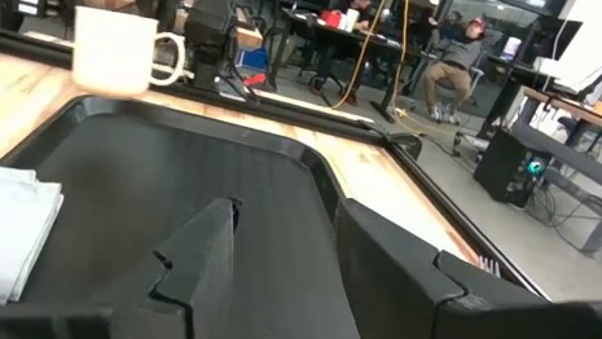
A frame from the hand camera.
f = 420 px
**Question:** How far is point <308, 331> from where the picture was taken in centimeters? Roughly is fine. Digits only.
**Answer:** 33

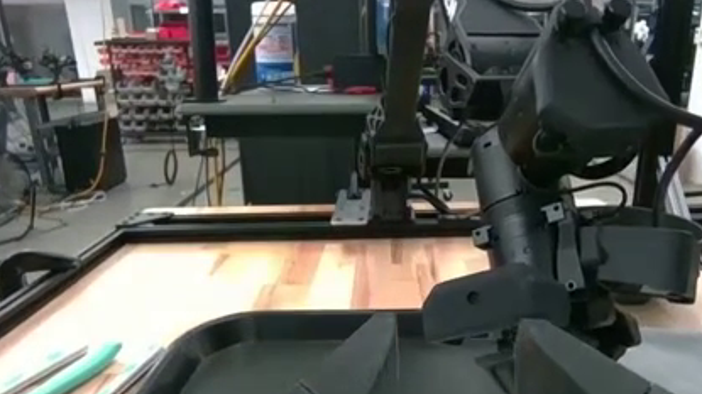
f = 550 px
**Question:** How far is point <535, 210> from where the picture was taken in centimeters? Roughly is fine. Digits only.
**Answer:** 30

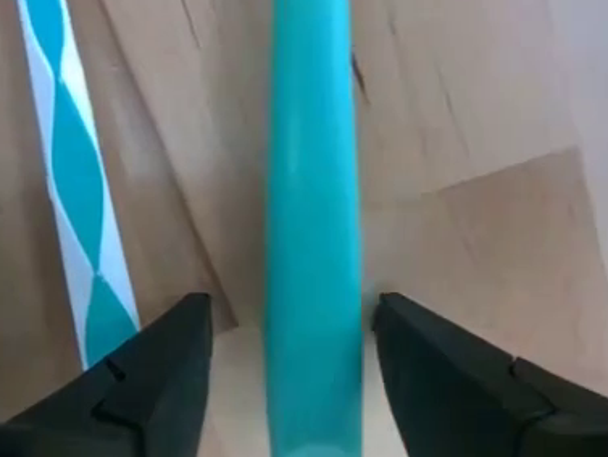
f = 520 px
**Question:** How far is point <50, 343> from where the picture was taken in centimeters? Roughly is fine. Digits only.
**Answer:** 11

